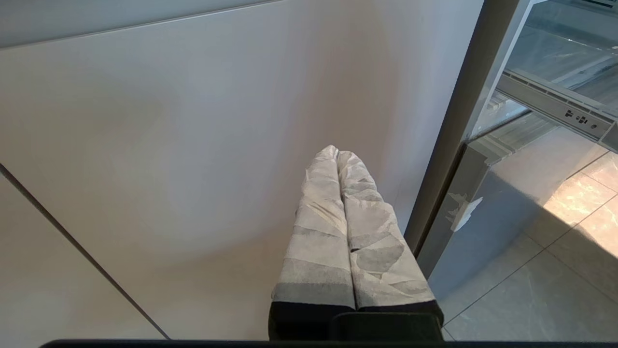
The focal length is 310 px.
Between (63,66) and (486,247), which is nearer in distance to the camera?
(63,66)

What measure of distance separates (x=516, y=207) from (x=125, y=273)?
932mm

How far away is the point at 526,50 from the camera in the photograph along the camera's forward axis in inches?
21.19

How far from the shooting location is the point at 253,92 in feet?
1.013

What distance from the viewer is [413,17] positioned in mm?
357

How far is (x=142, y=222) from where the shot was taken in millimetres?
339

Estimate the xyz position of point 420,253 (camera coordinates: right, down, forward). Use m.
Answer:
(0.299, 0.207, 0.844)

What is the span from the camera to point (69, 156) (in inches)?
10.10

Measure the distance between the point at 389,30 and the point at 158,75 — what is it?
0.246 metres

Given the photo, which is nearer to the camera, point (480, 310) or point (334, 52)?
point (334, 52)

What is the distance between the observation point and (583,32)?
1.981ft

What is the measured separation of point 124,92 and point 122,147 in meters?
0.053

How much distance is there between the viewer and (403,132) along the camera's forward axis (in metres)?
0.500

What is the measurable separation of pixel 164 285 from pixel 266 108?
285 mm

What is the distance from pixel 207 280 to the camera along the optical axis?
0.471 metres

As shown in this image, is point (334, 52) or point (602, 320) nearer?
point (334, 52)

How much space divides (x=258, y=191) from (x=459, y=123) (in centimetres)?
39.0

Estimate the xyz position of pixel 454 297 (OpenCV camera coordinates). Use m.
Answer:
(0.557, 0.465, 1.200)

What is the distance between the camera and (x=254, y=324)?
2.189 ft

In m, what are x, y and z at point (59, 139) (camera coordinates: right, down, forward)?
(-0.197, -0.029, 0.246)

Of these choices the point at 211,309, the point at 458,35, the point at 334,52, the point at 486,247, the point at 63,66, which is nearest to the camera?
the point at 63,66

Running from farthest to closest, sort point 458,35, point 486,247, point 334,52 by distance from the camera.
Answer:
point 486,247, point 458,35, point 334,52

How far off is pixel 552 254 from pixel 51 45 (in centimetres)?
170.5
